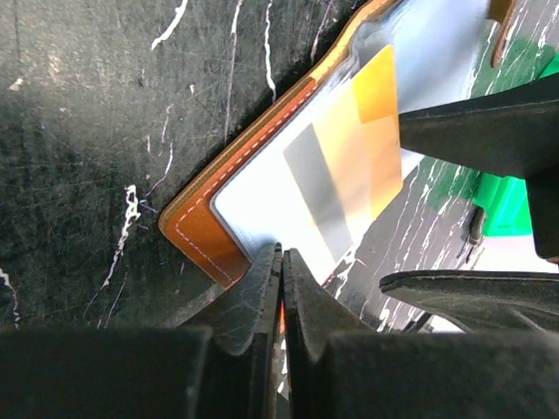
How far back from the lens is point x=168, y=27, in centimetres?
8.4 cm.

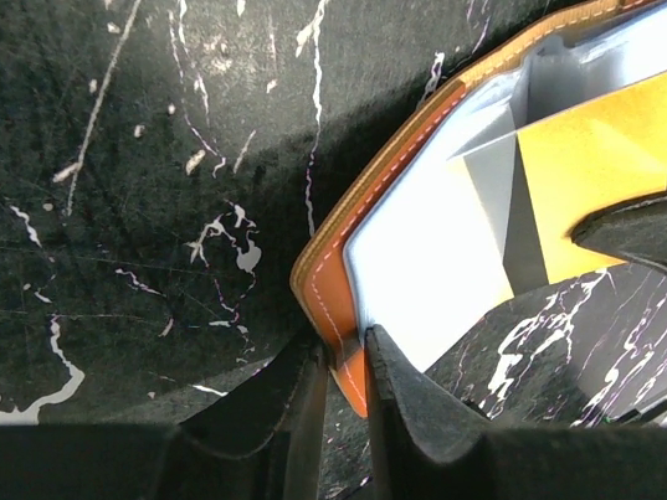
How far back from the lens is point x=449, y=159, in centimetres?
12.1 cm.

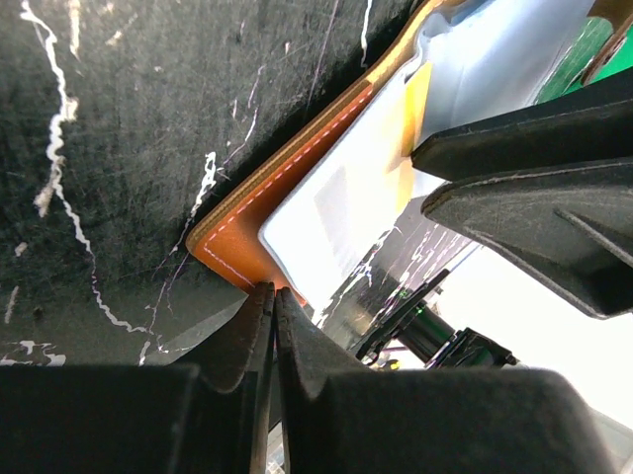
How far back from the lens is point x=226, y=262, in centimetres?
10.7 cm.

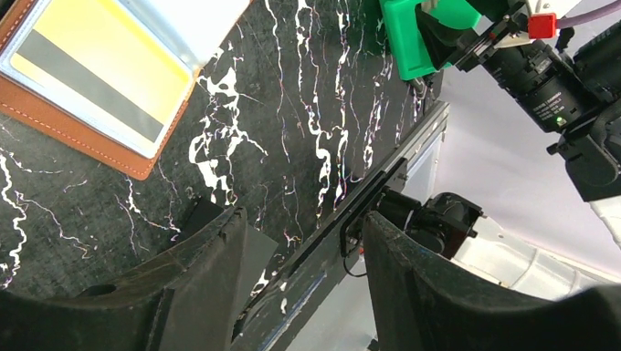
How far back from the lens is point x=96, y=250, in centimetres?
24.5 cm.

